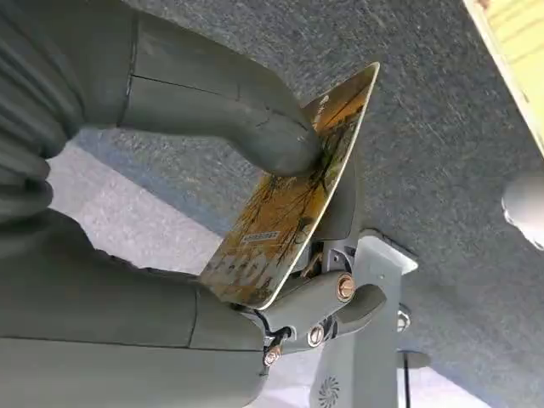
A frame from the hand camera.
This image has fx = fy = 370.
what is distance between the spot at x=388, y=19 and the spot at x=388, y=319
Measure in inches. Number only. 34.3
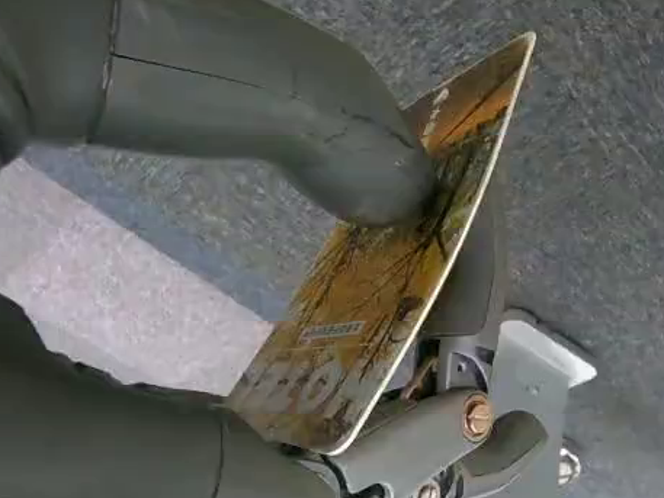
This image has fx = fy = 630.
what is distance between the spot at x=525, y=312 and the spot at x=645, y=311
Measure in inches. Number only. 8.9
